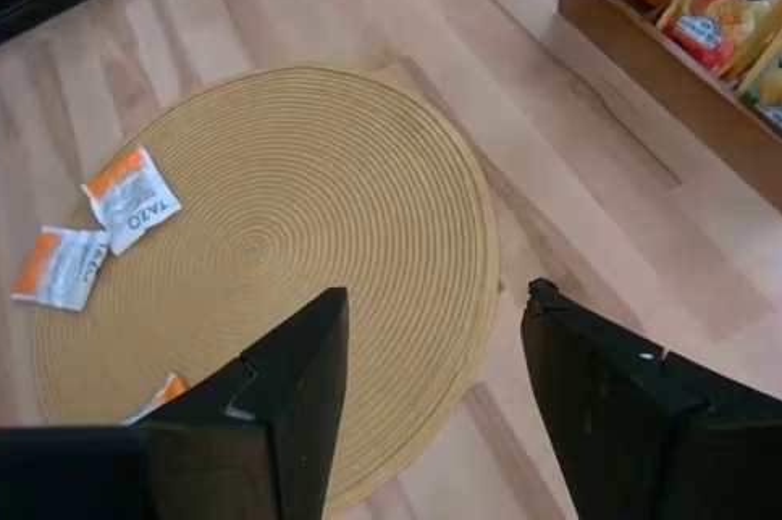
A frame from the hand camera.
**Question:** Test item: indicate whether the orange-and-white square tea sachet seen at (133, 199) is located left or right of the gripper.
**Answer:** left

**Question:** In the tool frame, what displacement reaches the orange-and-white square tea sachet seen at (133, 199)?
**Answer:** left by 9.1 inches, then down by 3.1 inches, then forward by 12.7 inches

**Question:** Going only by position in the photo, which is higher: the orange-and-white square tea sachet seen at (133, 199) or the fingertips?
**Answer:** the orange-and-white square tea sachet seen at (133, 199)

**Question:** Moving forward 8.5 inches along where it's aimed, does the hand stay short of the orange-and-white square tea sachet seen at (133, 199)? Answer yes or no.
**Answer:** yes

